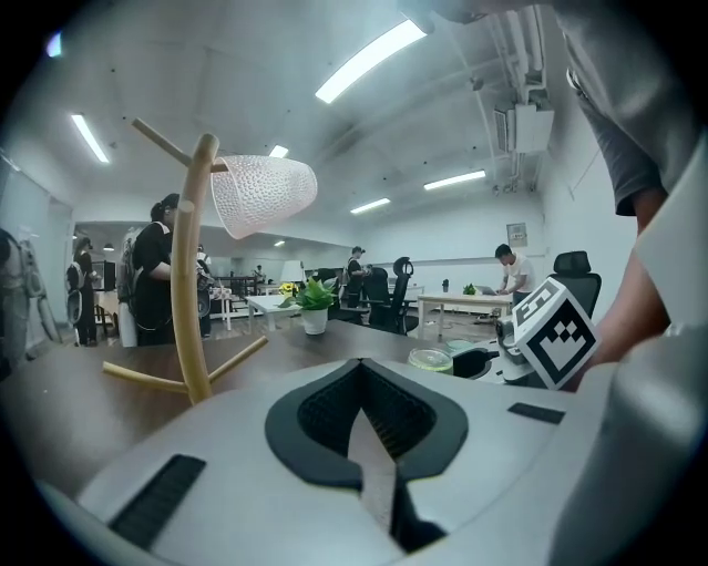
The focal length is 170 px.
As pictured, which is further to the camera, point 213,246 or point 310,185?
point 213,246

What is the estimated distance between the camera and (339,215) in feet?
18.646

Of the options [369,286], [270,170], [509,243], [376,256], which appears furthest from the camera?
[376,256]

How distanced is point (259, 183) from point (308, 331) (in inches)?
22.87

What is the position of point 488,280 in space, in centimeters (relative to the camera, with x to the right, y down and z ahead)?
(346.5, -4.3, 364.8)

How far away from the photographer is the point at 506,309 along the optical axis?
130.6cm

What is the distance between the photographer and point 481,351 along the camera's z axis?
178 millimetres

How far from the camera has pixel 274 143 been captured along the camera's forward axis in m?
2.517

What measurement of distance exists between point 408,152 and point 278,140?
2.553 m

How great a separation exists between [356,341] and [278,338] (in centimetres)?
27.9

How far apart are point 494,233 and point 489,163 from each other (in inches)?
67.98

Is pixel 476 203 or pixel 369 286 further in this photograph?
pixel 476 203

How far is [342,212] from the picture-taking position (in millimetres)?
5580

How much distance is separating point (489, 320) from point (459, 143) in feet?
12.301

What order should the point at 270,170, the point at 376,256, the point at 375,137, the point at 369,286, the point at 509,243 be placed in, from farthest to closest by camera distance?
the point at 376,256, the point at 509,243, the point at 375,137, the point at 369,286, the point at 270,170

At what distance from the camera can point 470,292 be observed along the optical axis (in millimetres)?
2020

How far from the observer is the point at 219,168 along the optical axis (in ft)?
0.350

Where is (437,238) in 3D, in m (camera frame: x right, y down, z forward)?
(2.407, -1.283, 4.466)

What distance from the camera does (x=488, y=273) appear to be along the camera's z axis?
3.639m

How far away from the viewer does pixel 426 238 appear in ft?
15.364

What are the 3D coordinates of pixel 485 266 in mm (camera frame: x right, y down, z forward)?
(3420, -419, 3670)

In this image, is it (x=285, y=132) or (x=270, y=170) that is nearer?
(x=270, y=170)

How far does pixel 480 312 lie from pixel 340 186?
195.56 inches
